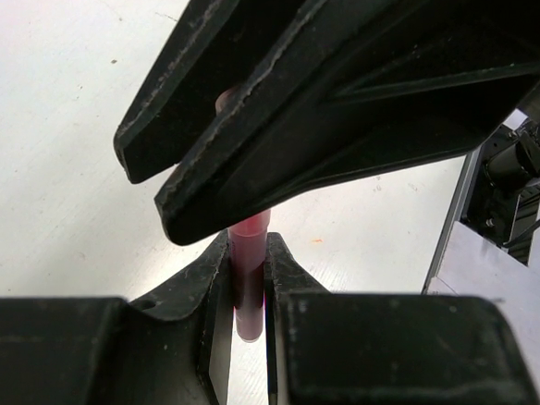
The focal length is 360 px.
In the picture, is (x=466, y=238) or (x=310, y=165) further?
(x=466, y=238)

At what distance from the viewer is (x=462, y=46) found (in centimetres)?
7.6

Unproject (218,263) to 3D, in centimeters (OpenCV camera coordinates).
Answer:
(-1.5, 1.8, 10.5)

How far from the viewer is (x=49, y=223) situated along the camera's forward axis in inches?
14.56

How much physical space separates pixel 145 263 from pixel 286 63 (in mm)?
354

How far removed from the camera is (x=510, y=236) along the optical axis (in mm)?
501

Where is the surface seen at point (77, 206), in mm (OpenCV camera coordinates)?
(-206, 4, 382)

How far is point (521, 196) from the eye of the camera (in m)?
0.54

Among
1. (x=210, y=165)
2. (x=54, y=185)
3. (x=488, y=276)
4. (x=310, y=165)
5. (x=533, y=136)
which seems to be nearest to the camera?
(x=210, y=165)

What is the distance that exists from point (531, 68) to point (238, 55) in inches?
2.44

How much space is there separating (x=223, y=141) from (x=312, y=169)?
33mm

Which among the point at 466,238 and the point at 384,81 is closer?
the point at 384,81

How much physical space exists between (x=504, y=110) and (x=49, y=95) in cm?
47.0

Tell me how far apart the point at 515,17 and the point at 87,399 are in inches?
3.58

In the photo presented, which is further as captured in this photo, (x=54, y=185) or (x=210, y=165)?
(x=54, y=185)

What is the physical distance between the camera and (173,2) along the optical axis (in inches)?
20.41

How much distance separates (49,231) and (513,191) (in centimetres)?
58.9

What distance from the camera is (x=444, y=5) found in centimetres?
7.0

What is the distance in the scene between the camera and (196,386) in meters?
0.07

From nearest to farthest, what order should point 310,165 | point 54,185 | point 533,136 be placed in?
point 310,165 < point 54,185 < point 533,136

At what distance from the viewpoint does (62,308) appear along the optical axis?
3.4cm

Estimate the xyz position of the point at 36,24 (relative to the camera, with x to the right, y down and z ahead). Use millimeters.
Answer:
(-298, -227, 451)

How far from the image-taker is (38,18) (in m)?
0.46
